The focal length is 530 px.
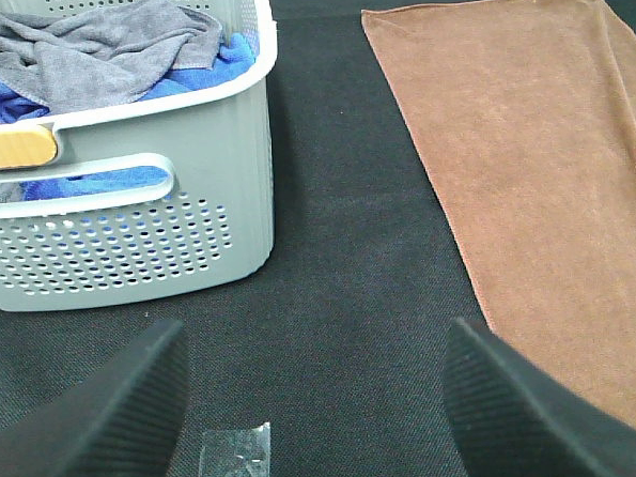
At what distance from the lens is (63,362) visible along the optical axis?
391mm

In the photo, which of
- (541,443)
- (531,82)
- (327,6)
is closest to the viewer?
(541,443)

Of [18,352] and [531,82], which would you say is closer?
[18,352]

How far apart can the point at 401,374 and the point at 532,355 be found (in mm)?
98

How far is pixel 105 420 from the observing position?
7.8cm

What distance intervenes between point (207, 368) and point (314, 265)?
0.388 ft

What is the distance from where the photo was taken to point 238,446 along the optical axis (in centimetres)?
35.4

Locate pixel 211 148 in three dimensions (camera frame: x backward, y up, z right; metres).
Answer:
(-0.310, 0.053, -0.063)

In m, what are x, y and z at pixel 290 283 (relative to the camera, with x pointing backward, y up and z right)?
(-0.431, -0.037, -0.023)

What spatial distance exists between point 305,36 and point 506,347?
2.038 feet

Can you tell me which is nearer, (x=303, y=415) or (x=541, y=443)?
(x=541, y=443)

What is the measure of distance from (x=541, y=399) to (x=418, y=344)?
1.044 feet

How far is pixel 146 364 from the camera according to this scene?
94 millimetres

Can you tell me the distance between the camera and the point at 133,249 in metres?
0.362

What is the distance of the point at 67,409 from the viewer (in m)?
0.080

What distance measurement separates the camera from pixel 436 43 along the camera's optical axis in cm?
64.5

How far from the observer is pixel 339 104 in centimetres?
57.4

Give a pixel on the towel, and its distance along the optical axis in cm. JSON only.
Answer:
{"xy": [543, 190], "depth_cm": 49.0}
